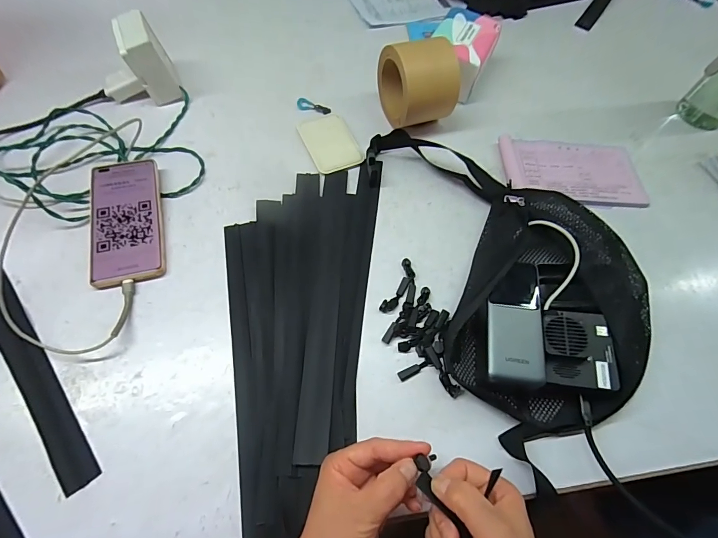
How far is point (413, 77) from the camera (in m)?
0.473
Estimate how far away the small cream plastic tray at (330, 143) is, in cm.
52.1
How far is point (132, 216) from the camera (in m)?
0.440
